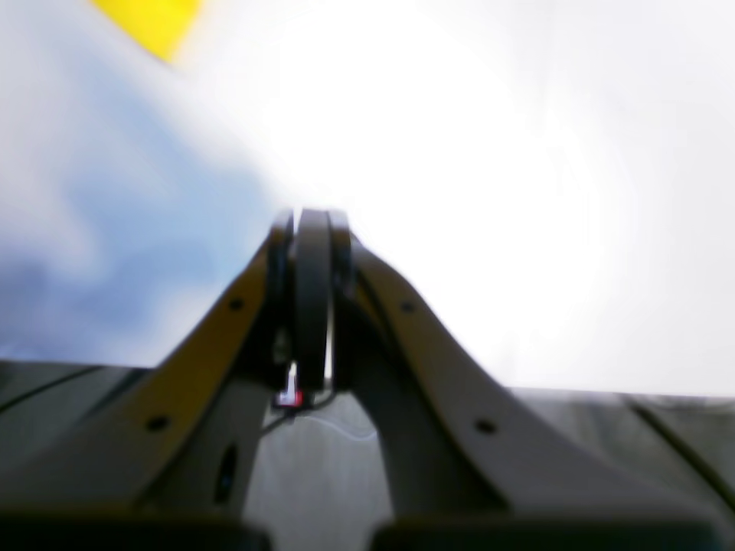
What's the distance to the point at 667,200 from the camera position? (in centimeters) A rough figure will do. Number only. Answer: 19
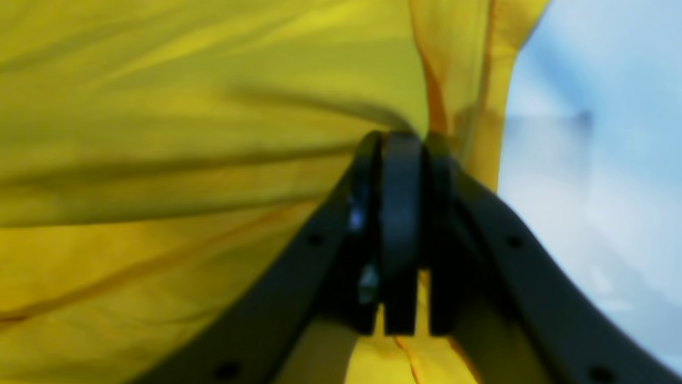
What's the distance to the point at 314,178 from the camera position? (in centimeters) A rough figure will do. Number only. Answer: 16
